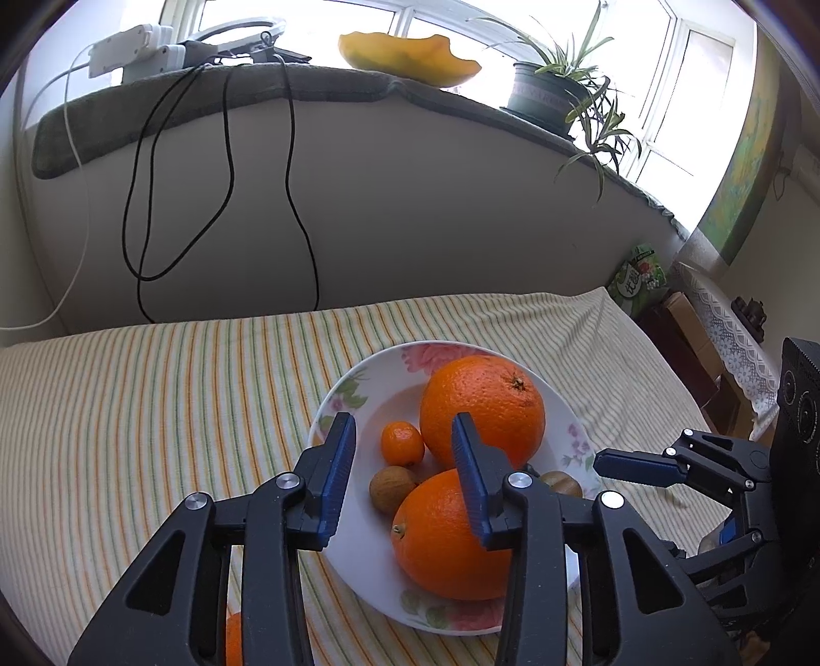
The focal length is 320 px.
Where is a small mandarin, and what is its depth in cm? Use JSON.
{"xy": [403, 443], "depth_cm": 15.8}
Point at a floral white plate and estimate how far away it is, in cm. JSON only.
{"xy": [369, 579], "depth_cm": 10.4}
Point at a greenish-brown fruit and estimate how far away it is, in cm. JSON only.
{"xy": [561, 482], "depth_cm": 14.1}
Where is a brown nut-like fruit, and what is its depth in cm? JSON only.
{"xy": [391, 487], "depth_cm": 13.8}
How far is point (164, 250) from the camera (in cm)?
25.7
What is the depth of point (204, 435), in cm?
15.3
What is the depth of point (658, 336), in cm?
63.1
